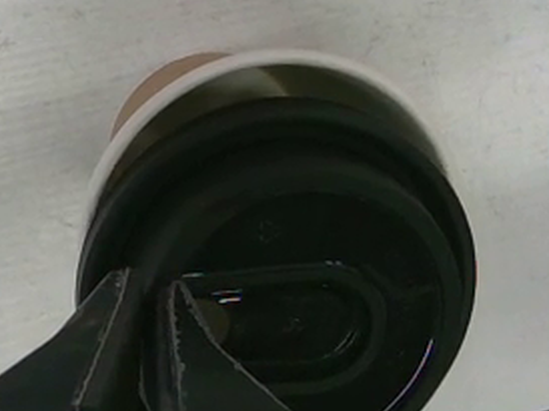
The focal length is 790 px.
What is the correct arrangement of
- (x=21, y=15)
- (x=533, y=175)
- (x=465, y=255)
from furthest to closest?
(x=533, y=175) > (x=21, y=15) > (x=465, y=255)

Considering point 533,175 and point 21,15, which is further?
point 533,175

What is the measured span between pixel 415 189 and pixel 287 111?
3.1cm

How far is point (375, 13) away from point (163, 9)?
0.229 ft

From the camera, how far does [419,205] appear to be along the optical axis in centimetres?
15.4

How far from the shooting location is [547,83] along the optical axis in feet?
0.94

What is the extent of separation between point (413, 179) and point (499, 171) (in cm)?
14.7

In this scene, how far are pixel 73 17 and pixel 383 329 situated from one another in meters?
0.14

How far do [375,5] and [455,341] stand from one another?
132 mm

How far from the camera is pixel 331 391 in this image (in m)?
0.17

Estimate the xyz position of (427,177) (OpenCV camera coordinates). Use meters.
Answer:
(0.029, -0.005, 0.158)

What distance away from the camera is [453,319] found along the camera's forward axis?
0.17 metres

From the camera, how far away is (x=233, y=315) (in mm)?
153

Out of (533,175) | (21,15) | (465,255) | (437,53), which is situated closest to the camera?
(465,255)

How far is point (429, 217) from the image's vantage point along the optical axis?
6.09 inches

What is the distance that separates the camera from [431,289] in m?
0.16

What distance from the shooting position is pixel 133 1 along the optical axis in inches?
9.53

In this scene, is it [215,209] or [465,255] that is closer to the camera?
[215,209]

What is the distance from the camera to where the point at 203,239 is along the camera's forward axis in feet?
0.47

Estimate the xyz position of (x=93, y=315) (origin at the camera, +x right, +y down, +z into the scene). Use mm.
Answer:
(-27, 16, 116)

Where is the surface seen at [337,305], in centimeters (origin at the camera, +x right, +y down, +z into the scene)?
(1.2, 2.0, 16.0)

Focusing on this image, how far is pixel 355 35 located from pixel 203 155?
0.13 metres

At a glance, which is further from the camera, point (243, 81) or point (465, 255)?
point (465, 255)
